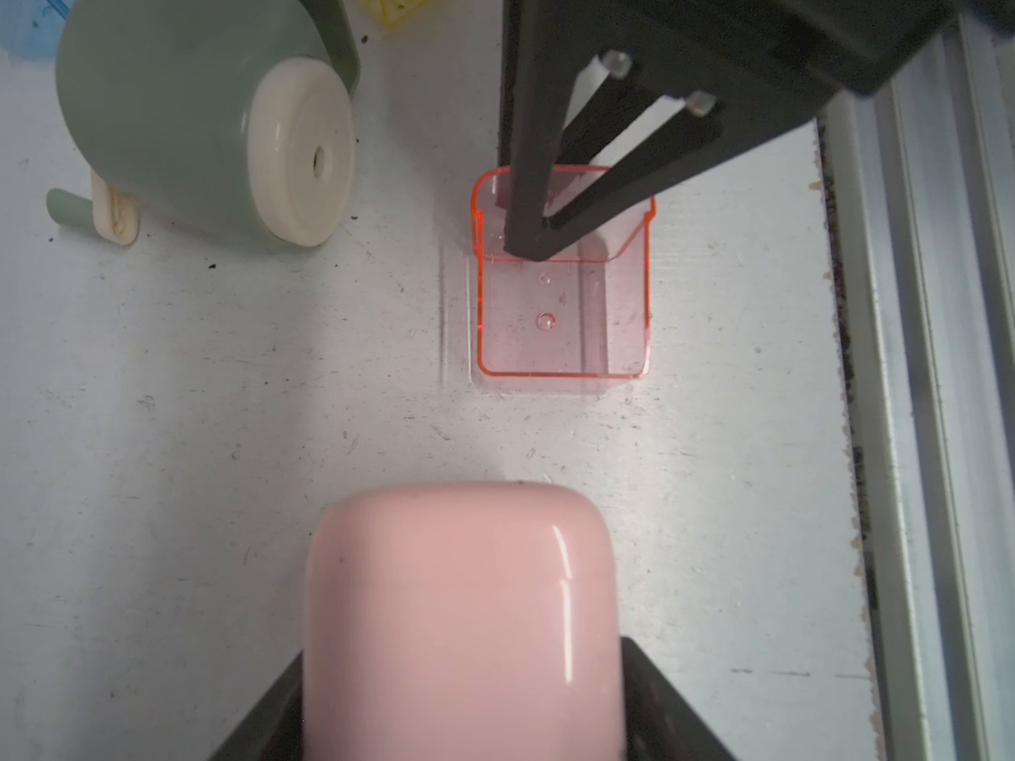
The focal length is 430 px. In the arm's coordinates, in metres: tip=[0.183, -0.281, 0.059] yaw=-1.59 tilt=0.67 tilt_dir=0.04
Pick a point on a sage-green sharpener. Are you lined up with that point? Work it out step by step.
Sage-green sharpener: pixel (195, 112)
Spot straight below the gripper: (450, 649)
Gap right in the image ≈ -0.068 m
Gap up in the image ≈ 0.128 m
Image right, in the arm's axes = (cos(yaw), sin(yaw)) = (cos(-1.59), sin(-1.59)) = (-0.019, -1.000)
Image up, in the arm's axes = (-sin(yaw), cos(yaw)) = (1.000, -0.019)
Move = gap right × image right + gap up × image up = -0.068 × (-0.019, -1.000) + 0.128 × (1.000, -0.019) = (0.129, 0.066) m
New position = tip + move = (0.183, -0.281) + (0.129, 0.066) = (0.312, -0.215) m
Distance to move = √(0.129² + 0.066²) = 0.145 m
Lined up (within 0.02 m)? 0.145 ≥ 0.02, so no
